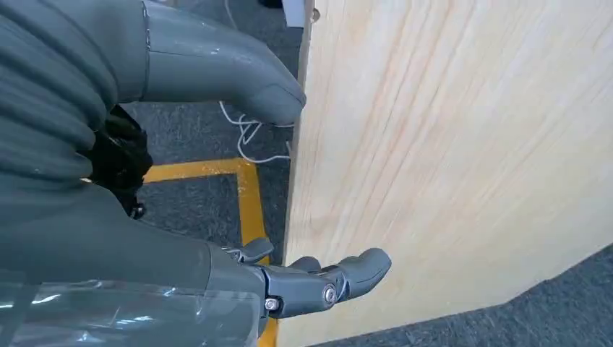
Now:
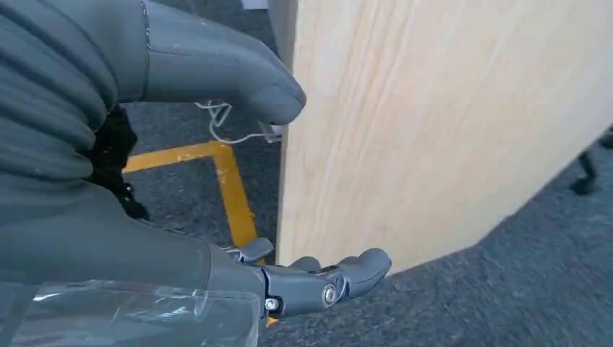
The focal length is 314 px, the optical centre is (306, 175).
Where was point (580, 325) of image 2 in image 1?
out of view
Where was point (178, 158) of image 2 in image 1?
[203, 172]
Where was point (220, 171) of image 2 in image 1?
[240, 190]
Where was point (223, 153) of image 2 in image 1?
[246, 171]
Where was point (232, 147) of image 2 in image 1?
[256, 166]
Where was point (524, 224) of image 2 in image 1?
[564, 286]
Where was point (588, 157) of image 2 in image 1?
out of view
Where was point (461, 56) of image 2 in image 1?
[505, 127]
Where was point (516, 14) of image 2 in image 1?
[579, 86]
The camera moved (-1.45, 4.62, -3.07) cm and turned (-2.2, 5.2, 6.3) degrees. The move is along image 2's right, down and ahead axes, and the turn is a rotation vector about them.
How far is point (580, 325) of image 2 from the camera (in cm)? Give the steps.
Same point in image 1: out of view, so can't triangulate
Depth by eye: about 78.1 cm
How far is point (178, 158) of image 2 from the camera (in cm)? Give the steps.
Same point in image 1: (203, 172)
Lens distortion: small
Without the rotation = (203, 172) rotated by (2.2, -5.2, -6.3) degrees = (170, 173)
Shift in y = 173 - 158 = 15 px
Pixels from centre = 173 - 175 = -2 px
Depth = (focal length * move down - pixels from centre * move ahead) / shift = (314 * 4.62 - (-2) * (-3.07)) / 15 = (1450.68 - 6.14) / 15 = 1444.54 / 15 = 96.3 cm
